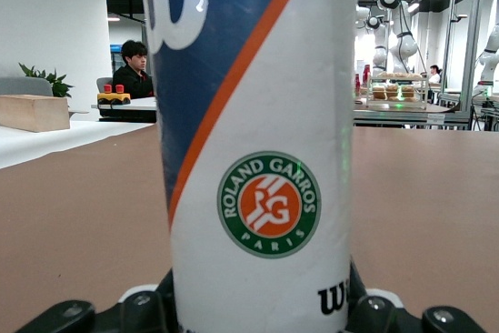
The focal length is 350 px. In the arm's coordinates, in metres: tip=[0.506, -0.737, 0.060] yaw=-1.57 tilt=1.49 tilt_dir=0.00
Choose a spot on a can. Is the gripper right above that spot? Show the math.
Can: at (259, 136)
Going straight down, the gripper lands: below the image
Offset right in the image ≈ 0.001 m
Offset up in the image ≈ -0.055 m (measured parallel to the ground, though from here the point appears above the landing spot)
Image right, in the arm's axes = (cos(yaw), sin(yaw)) = (cos(-1.57), sin(-1.57)) = (0.001, -1.000)
Image up, in the arm's axes = (-sin(yaw), cos(yaw)) = (1.000, 0.001)
Move = offset right × image right + offset up × image up = 0.001 × (0.001, -1.000) + (-0.055) × (1.000, 0.001) = (-0.055, -0.001) m
New position = tip + move = (0.506, -0.737) + (-0.055, -0.001) = (0.451, -0.738) m
Length of the move = √((-0.055)² + (-0.001)²) = 0.055 m
Lined up (within 0.02 m)? 0.055 ≥ 0.02, so no
